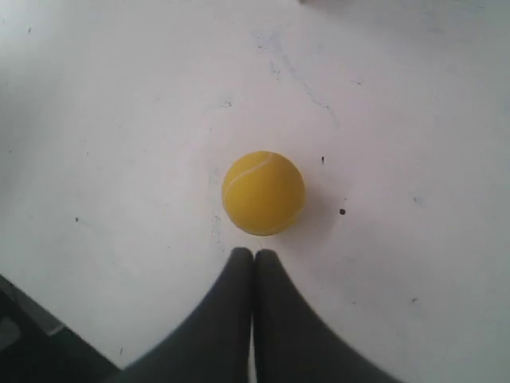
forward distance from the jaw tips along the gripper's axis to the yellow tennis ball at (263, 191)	130 mm.
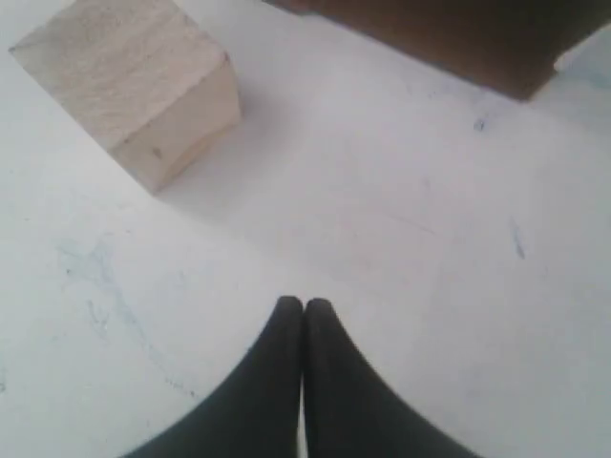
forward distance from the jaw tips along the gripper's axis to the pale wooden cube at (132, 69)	90 mm.
